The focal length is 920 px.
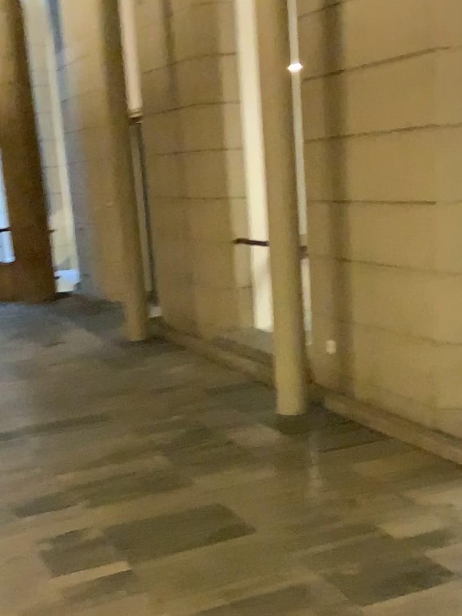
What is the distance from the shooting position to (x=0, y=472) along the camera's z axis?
16.0ft

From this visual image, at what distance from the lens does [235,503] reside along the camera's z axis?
13.9 ft

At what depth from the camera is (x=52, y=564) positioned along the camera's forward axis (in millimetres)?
3717

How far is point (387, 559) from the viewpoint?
3.55m
